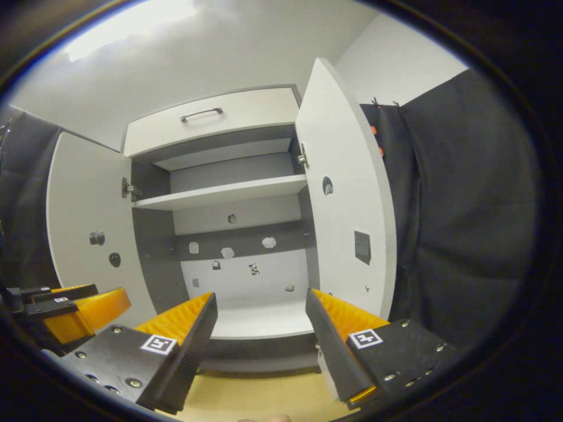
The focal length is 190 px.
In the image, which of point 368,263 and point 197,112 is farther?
point 197,112

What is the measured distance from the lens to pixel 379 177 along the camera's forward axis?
0.15 metres

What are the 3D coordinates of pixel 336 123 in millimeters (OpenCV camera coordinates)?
(71, -121, 201)

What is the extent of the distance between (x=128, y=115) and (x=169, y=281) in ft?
3.82

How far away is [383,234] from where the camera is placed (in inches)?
5.92

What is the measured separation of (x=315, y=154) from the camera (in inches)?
12.45

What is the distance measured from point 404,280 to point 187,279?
1.03 m

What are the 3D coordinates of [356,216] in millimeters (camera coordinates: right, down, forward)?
(86, 7, 202)

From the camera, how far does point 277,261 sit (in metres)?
0.61

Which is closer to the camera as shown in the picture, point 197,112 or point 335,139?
point 335,139

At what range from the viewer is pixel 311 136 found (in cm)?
31.4

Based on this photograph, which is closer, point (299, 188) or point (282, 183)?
point (282, 183)

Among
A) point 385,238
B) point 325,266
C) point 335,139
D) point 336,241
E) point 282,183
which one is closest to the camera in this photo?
point 385,238

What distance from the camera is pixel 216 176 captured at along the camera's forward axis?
1.870 feet

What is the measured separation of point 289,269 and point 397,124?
1.02m

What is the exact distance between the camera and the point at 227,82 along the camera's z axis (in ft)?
2.87

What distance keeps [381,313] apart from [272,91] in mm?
544

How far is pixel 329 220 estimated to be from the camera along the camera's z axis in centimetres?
29.9

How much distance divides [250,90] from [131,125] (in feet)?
1.17

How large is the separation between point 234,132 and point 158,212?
334 millimetres

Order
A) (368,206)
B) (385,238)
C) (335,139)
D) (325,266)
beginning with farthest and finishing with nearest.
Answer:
(325,266), (335,139), (368,206), (385,238)

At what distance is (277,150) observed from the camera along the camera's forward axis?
586mm

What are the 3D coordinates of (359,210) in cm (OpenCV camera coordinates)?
(8.6, -0.1, 19.5)
